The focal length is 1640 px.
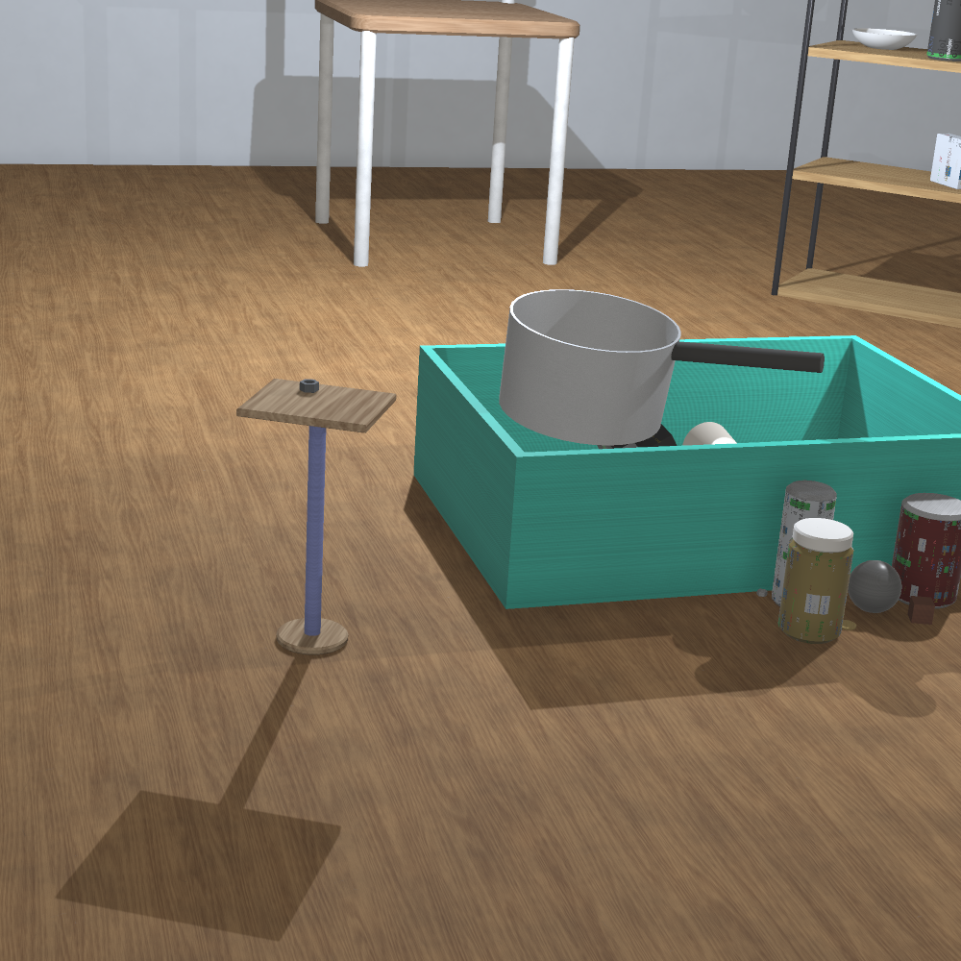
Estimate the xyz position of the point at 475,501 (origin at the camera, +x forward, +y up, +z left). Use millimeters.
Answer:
(1808, -23, 6)

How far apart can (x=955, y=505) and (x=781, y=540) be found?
0.199 meters

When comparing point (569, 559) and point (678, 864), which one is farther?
point (569, 559)

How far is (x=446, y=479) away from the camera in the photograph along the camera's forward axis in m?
1.921

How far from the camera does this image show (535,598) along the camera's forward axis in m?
1.721

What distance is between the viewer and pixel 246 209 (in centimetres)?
352.3

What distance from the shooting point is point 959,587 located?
1840 mm

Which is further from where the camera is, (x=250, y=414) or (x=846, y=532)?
(x=846, y=532)

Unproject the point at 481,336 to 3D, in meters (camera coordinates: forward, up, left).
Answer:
(2.694, 0.236, -0.002)

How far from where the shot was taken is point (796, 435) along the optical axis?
7.208 feet

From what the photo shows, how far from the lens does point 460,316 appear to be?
2.805 m

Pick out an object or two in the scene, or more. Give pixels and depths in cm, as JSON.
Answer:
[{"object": "can", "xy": [929, 548], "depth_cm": 175.3}, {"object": "jar", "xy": [816, 580], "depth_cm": 165.1}]

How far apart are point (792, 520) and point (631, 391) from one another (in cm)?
24.1

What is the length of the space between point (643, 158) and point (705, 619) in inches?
108.84

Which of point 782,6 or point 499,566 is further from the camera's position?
point 782,6

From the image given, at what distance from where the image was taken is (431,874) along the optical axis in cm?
126.1

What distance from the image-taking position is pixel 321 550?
1585 mm

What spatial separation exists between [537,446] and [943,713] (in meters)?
0.703
